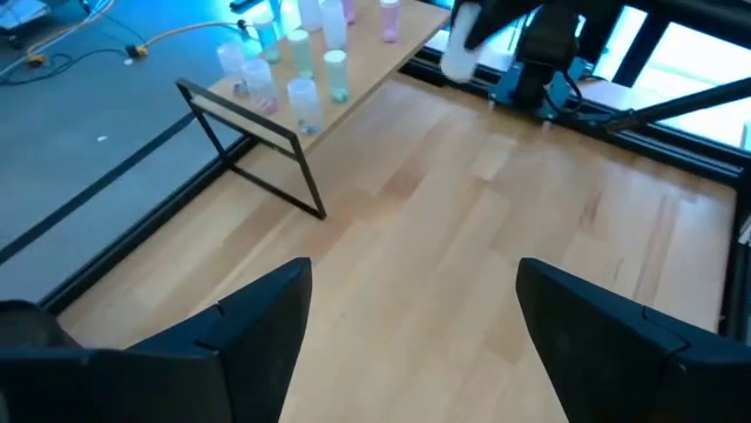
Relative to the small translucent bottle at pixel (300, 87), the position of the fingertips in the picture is lower.
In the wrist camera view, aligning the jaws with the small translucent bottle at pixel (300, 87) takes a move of 10.0 centimetres to the left and 4.5 centimetres up.
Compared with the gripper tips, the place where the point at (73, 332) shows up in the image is lower.
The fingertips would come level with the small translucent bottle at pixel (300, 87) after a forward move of 35.7 centimetres.
